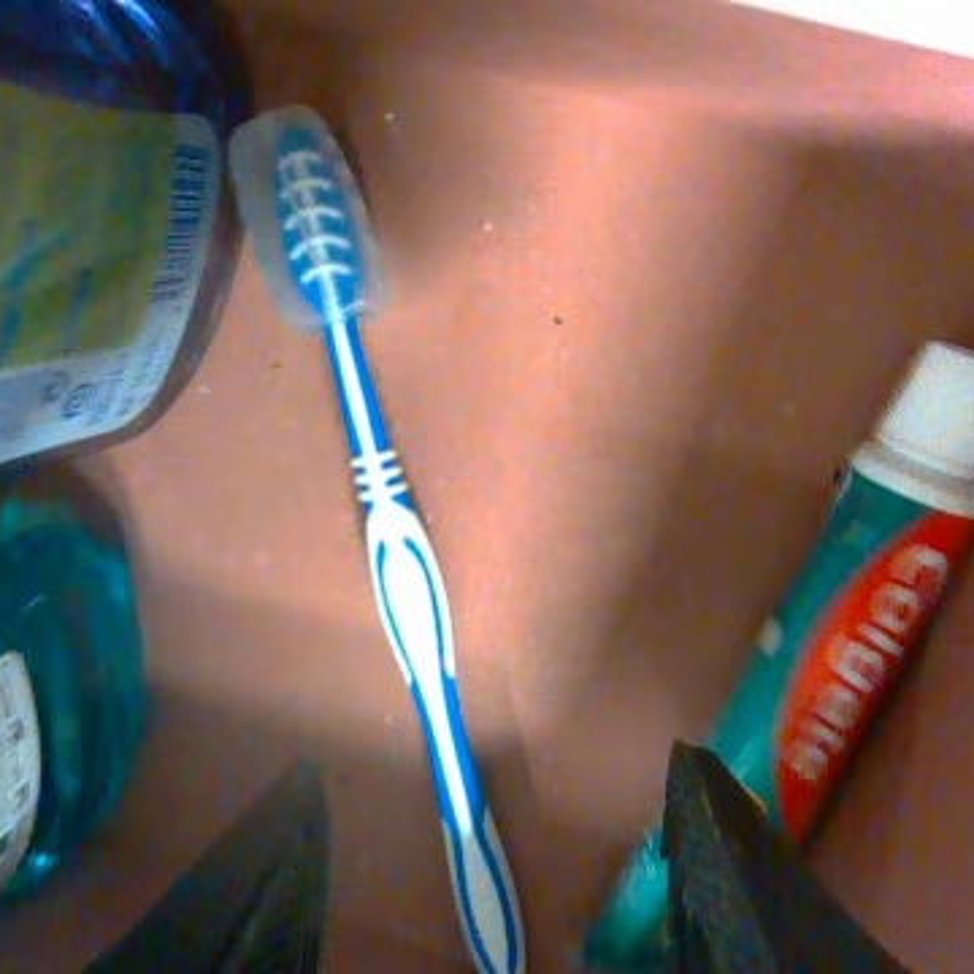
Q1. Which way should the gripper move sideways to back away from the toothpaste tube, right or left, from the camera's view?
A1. left

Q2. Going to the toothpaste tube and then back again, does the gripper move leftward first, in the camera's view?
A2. no

